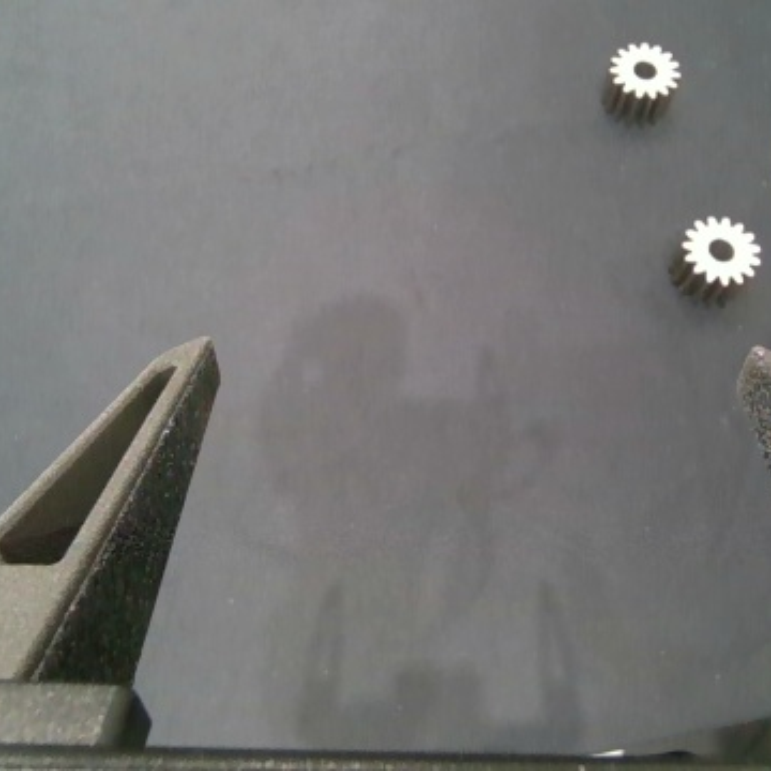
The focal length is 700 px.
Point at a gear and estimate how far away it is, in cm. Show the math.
Position in the image: (643, 73)
Opposite edges: (632, 121), (651, 47)
Size in the image = √((651 − 632)² + (121 − 47)²) = 76 px
True size ≈ 4.5 cm
Depth = focal length × true size ÷ size in the image = 700 × 4.5 ÷ 76 = 41.4 cm
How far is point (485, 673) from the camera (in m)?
0.332
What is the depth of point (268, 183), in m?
0.422
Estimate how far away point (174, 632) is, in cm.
33.7
